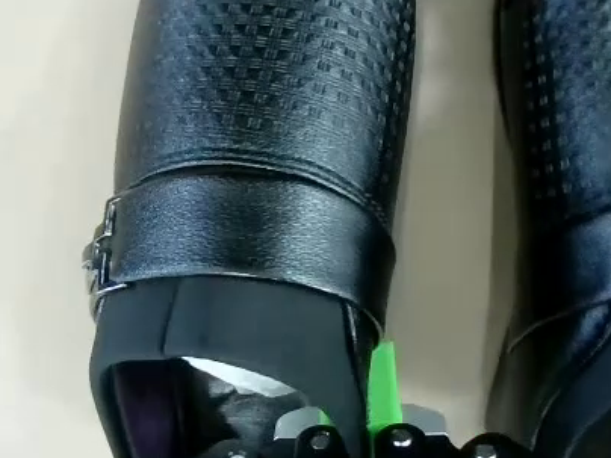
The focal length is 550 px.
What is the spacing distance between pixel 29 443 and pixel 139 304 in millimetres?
190

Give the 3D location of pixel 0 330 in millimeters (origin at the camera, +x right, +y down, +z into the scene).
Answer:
(-139, 46, 221)

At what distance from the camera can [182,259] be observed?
0.371 feet

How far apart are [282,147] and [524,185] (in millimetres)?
71

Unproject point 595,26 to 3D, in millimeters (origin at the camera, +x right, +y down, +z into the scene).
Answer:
(76, -54, 124)

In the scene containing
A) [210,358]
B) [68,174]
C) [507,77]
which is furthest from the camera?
[68,174]

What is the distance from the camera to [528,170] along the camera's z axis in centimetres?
14.3

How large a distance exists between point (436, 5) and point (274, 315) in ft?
0.392

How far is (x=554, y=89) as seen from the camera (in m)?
0.134

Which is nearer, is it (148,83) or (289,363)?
(289,363)

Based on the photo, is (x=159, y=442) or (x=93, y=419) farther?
(x=93, y=419)

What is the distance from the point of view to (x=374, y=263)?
122 mm

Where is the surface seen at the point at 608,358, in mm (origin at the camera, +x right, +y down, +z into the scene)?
(67, 29, 107)

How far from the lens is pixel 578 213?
0.123 m

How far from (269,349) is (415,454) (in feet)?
0.112

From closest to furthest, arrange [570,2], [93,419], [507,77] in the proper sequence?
[570,2] → [507,77] → [93,419]

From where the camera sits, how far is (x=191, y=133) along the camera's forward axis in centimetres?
12.3

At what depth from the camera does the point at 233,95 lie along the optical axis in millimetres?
123

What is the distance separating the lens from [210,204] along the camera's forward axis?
0.384 feet

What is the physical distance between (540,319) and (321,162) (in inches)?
2.64

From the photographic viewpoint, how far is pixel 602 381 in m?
0.107

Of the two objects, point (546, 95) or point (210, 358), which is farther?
point (546, 95)

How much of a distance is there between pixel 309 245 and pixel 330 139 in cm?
2.6
